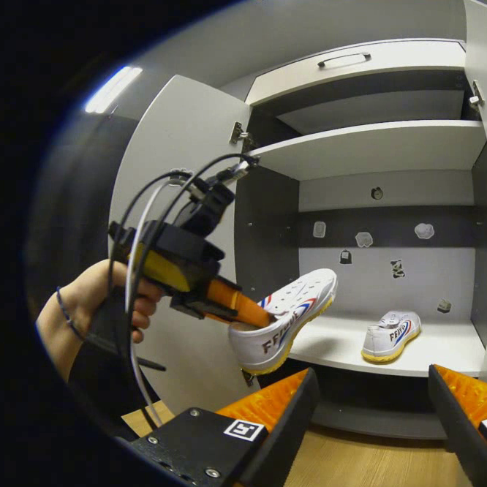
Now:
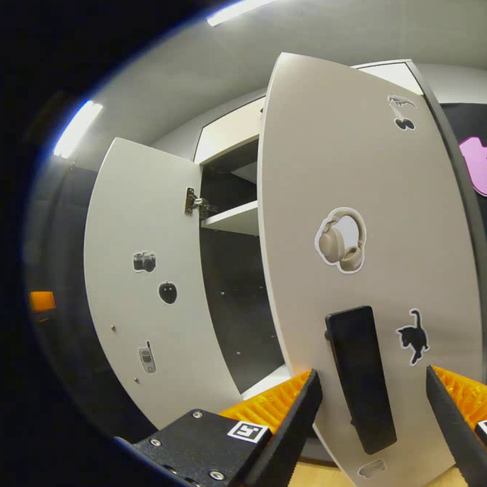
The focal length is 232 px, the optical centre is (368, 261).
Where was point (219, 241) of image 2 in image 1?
[255, 175]
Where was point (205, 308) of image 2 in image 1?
[231, 235]
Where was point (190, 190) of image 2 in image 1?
[238, 124]
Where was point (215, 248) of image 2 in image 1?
[250, 181]
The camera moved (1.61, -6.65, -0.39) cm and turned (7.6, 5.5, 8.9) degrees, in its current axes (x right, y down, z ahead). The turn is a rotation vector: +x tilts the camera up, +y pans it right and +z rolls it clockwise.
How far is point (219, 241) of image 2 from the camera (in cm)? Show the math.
Same point in image 1: (255, 175)
Lens distortion: too large to triangulate
Depth ~ 46.4 cm
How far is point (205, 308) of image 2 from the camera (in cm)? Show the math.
Same point in image 1: (231, 235)
Lens distortion: too large to triangulate
Depth ~ 38.1 cm
